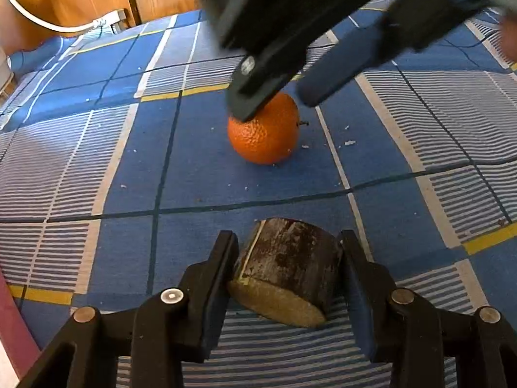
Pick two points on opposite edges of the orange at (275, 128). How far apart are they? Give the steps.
Actual size ≈ 3.5 cm
Endpoints: (235, 150), (299, 116)
Size in the image = √((299 − 235)² + (150 − 116)²) = 72 px
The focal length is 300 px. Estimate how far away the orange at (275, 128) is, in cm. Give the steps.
Depth = focal length × actual size / size in the image = 300 × 3.5 / 72 = 14.6 cm
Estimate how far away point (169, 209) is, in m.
0.14
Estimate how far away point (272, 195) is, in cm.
14.4
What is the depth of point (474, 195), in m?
0.13
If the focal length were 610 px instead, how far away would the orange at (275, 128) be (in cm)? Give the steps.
Depth = focal length × actual size / size in the image = 610 × 3.5 / 72 = 29.7 cm
